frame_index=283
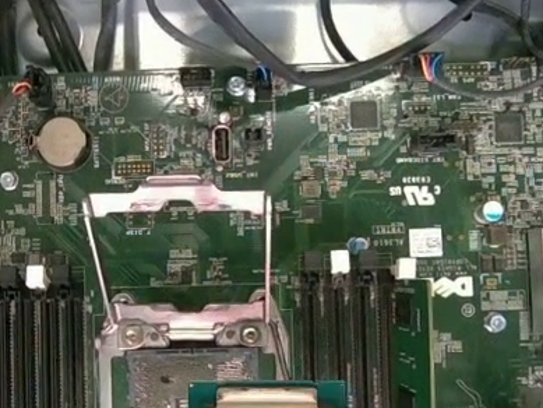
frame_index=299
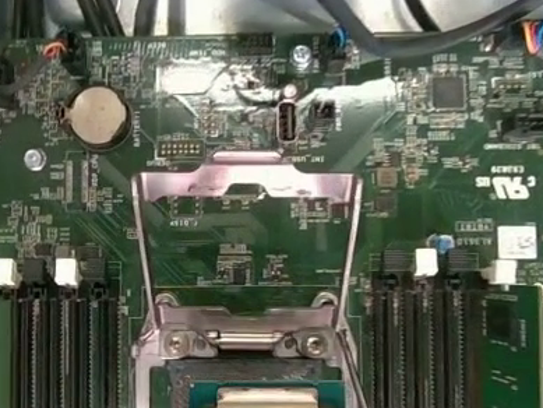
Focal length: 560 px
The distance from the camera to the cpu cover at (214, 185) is 15 cm.
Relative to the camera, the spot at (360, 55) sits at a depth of 20 cm.
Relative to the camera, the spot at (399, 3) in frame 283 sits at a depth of 25 cm.
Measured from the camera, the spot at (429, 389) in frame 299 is 19 cm away.
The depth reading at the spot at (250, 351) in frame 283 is 21 cm.
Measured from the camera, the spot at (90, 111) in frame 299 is 19 cm away.
